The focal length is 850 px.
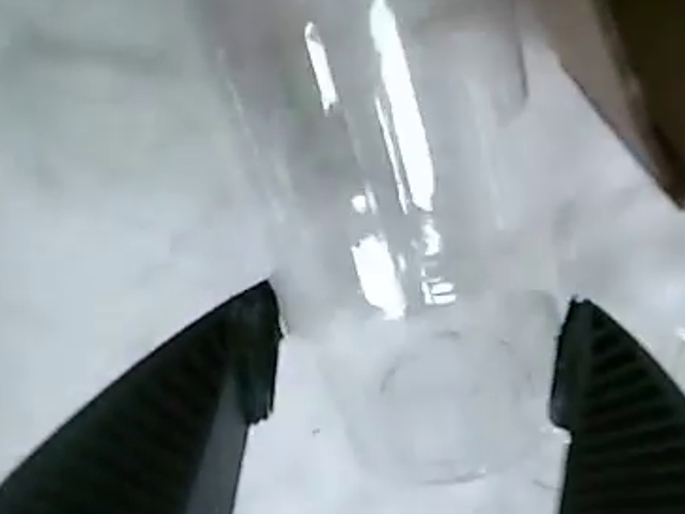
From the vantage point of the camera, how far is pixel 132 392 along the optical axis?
0.11 meters

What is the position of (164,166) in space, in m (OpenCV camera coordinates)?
(-0.031, -0.016, 0.147)

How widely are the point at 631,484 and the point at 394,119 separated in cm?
6.9

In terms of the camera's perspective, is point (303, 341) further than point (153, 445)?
Yes

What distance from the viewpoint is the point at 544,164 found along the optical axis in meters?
0.15

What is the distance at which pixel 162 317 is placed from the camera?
16.2 centimetres

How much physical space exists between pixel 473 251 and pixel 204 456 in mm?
71

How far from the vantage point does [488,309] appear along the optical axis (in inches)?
6.35

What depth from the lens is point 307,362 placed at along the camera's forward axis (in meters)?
0.17

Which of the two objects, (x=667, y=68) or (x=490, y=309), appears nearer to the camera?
(x=667, y=68)

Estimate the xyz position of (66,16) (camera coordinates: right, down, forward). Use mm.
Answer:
(-44, -38, 134)

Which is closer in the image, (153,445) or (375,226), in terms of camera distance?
(153,445)

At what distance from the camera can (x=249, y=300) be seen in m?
0.13

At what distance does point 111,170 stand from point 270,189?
27 millimetres

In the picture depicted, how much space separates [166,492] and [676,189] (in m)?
0.07

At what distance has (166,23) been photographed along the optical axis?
13.5 centimetres

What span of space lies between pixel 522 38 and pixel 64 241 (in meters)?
0.09

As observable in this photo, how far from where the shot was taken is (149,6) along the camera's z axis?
13.3 centimetres

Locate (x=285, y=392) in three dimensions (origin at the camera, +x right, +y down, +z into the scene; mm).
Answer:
(-11, 27, 171)

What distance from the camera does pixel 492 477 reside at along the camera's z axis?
182 mm
